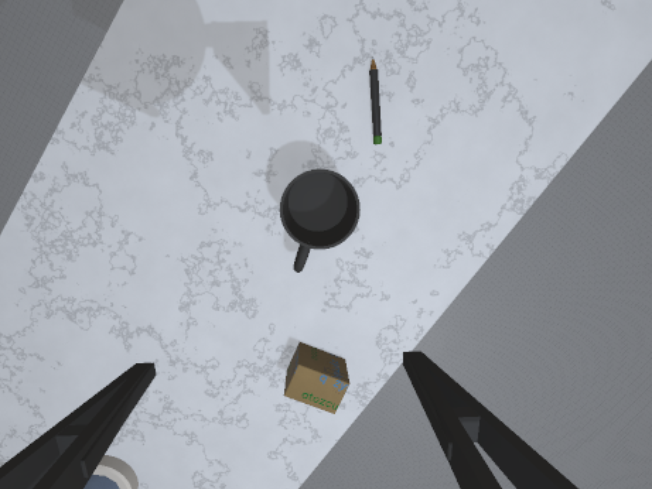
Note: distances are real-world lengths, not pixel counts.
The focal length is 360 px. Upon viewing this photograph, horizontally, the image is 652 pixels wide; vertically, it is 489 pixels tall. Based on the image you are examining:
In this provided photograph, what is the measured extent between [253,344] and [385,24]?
0.40 m

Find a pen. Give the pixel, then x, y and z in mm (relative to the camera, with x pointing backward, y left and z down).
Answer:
[375,103], at (-396, -54, -154)

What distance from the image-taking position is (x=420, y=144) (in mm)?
416

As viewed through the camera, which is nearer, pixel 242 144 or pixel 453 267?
pixel 242 144

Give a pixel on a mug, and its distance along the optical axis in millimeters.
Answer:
(318,212), 422 millimeters

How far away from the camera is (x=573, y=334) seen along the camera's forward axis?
1264 millimetres

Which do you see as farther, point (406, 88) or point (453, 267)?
point (453, 267)

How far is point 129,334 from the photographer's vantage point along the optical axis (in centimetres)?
44.7

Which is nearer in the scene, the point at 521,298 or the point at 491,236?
the point at 491,236

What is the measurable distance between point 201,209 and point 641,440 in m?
1.80

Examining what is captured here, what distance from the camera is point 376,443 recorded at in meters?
1.32

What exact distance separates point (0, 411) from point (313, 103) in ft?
1.86

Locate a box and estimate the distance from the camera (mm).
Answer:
(317,378), 408 mm

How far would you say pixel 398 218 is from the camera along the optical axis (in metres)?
0.43

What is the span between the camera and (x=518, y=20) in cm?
39.5

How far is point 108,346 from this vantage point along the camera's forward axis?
44.9 cm

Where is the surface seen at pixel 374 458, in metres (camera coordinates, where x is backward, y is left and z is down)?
(-1.333, -0.178, 0.801)

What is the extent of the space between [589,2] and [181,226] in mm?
511

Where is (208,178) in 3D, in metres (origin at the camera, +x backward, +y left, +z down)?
(-0.413, 0.137, -0.076)

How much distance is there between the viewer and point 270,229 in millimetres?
428
